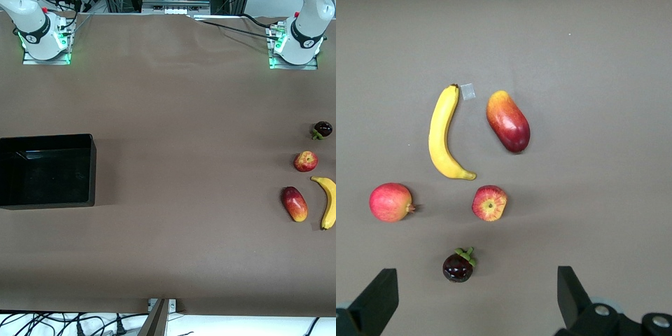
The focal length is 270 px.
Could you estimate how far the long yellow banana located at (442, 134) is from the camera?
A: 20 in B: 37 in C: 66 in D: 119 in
A
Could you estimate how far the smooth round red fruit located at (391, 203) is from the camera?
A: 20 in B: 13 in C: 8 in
A
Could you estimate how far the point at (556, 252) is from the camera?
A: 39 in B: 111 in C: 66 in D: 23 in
D
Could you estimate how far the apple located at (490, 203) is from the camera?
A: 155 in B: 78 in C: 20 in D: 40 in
C
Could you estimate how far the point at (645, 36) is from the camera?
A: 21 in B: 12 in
A
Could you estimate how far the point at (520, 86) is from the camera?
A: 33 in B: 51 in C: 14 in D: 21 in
D
